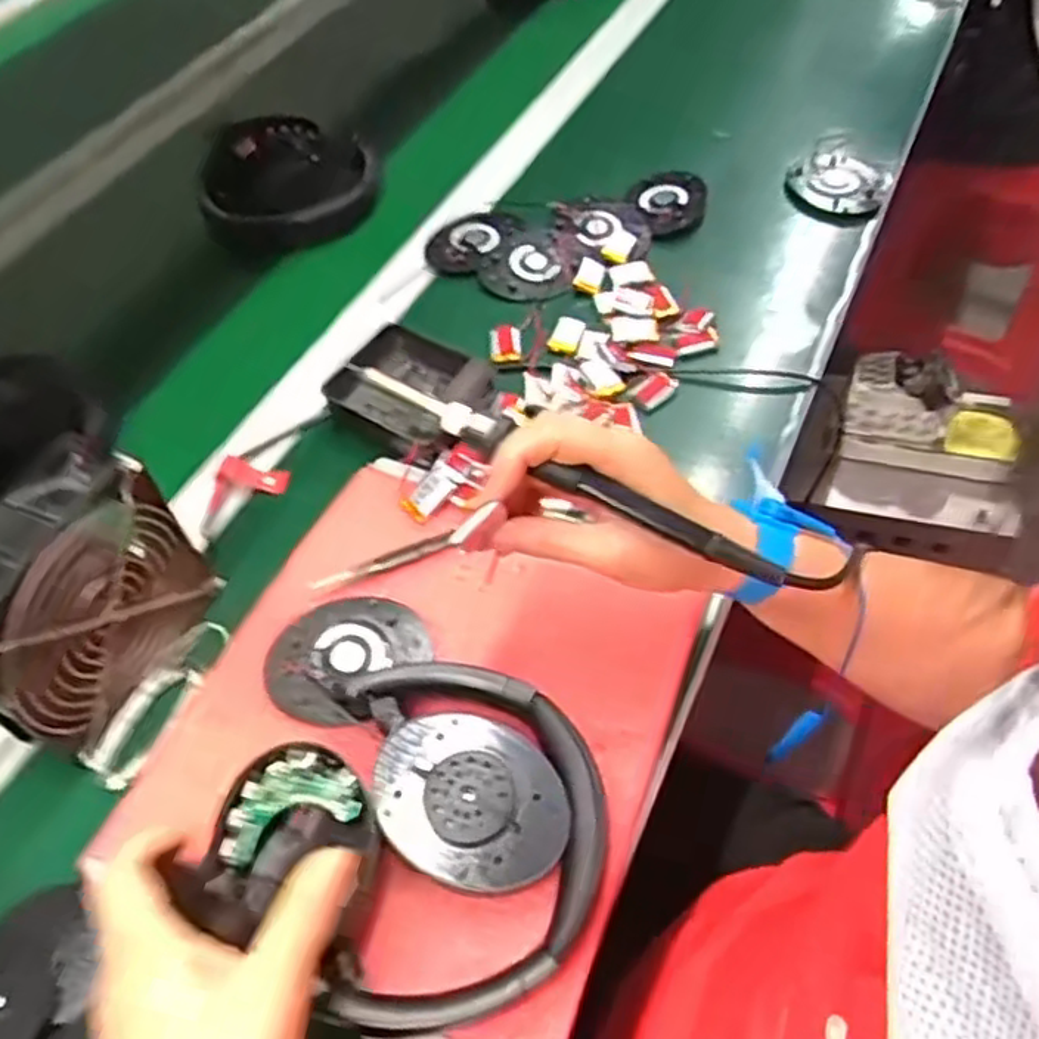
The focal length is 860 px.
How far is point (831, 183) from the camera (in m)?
0.72
